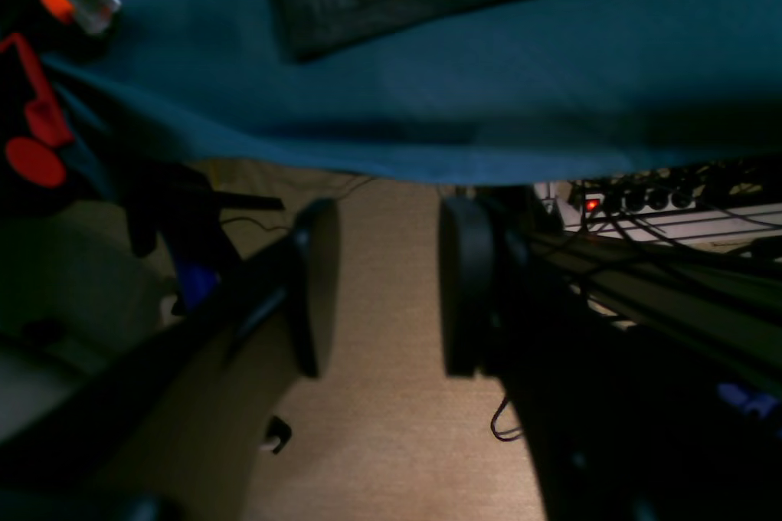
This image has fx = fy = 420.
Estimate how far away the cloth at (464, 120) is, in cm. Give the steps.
Physical size ≈ 6.7 cm
Edge pixels: (464, 14), (464, 183)
Size in pixels = 183 - 14 = 169 px
Depth = focal length · physical size / size in pixels = 420 · 6.7 / 169 = 16.7 cm
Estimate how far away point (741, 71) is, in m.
0.156
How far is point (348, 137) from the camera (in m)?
0.182
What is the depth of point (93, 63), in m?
0.189
